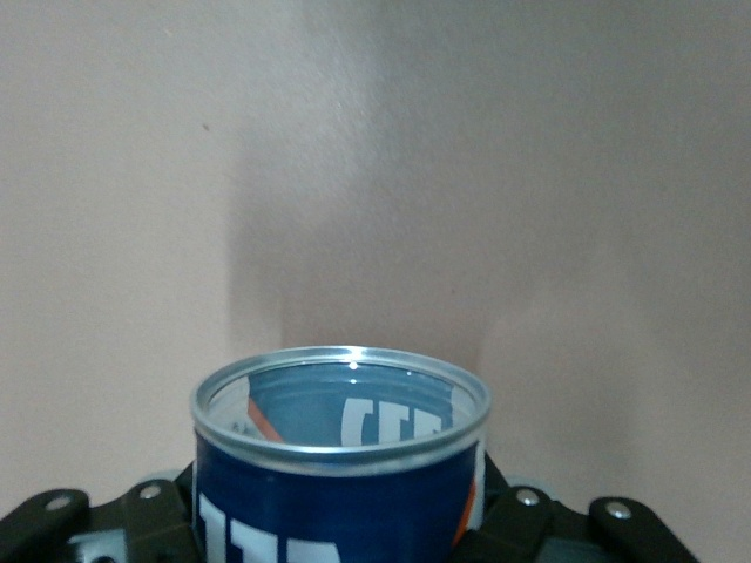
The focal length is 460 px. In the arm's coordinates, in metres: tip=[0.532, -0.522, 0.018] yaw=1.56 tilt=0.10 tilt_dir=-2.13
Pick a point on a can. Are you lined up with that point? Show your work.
Can: pixel (340, 454)
Going straight down, the gripper lands at: (359, 433)
Error right in the image ~ 0.011 m, after correcting for the viewing angle (in raw pixels, the point is left of the landing spot)
Error up in the image ~ 0.034 m, after correcting for the viewing angle (in raw pixels, the point is below the landing spot)
Image right, in the arm's axes = (cos(yaw), sin(yaw)) = (cos(1.56), sin(1.56)) = (0.011, 1.000)
Image up, in the arm's axes = (-sin(yaw), cos(yaw)) = (-1.000, 0.011)
Move = error right * image right + error up * image up = 0.011 * (0.011, 1.000) + 0.034 * (-1.000, 0.011) = (-0.034, 0.011) m
Target = tip + move = (0.532, -0.522) + (-0.034, 0.011) = (0.498, -0.511) m
Length of the move = sqrt((-0.034)**2 + 0.011**2) = 0.036 m
Lined up (within 0.02 m)? 0.036 >= 0.02, so no
